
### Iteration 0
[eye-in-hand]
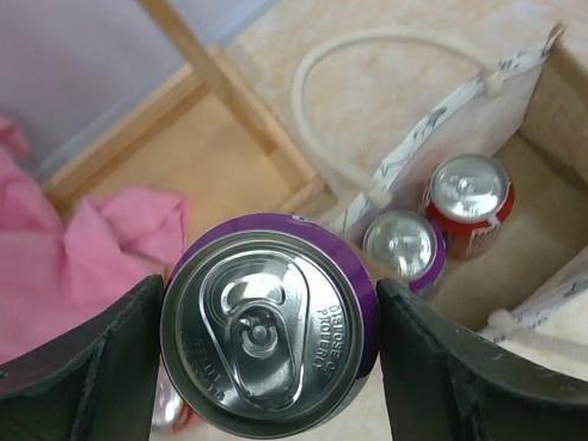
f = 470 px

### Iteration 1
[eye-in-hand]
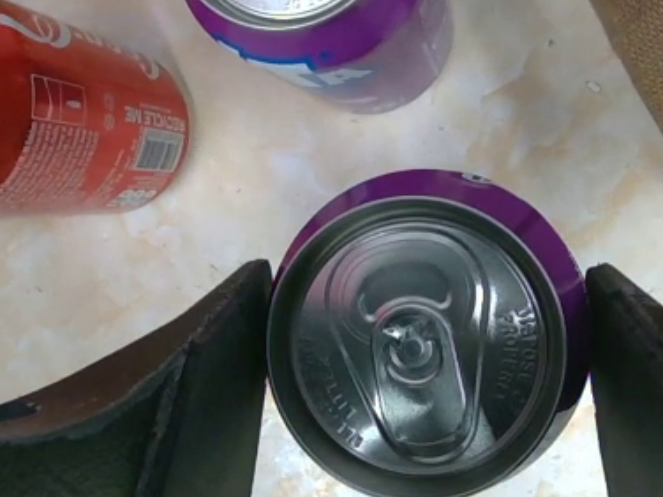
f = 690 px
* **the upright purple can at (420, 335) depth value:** 119 mm

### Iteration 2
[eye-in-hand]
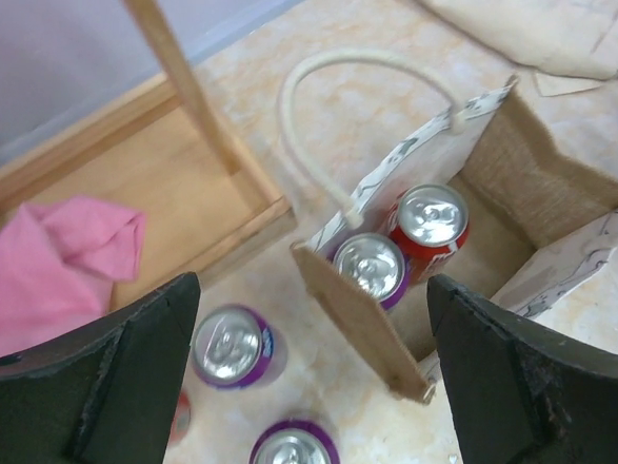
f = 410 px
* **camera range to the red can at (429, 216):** 321 mm
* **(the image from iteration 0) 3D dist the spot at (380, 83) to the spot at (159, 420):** 406 mm
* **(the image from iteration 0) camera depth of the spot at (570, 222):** 427 mm
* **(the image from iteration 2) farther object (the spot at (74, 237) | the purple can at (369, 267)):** The spot at (74, 237)
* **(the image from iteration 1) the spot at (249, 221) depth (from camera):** 278 mm
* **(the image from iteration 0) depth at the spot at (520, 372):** 78 mm
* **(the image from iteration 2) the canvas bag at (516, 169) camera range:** 346 mm
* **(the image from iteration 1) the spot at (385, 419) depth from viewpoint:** 123 mm
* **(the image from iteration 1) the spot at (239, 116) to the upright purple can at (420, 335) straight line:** 178 mm
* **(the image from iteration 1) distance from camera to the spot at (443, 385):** 119 mm
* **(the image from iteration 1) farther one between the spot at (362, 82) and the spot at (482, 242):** The spot at (362, 82)
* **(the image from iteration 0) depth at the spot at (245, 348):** 119 mm
